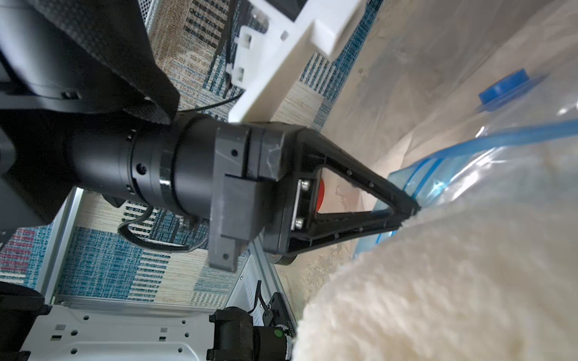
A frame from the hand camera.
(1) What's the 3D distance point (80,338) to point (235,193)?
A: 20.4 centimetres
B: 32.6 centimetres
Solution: B
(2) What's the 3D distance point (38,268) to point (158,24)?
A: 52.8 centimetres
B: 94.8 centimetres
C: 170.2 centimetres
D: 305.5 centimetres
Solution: A
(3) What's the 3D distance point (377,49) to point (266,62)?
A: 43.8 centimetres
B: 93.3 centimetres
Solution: A
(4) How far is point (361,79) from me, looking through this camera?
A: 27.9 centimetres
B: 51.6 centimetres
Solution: B
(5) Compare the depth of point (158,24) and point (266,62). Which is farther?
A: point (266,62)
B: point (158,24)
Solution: B
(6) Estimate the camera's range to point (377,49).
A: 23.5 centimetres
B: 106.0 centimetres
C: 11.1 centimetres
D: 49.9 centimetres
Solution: D
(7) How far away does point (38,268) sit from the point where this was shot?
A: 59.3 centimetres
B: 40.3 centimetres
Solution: A
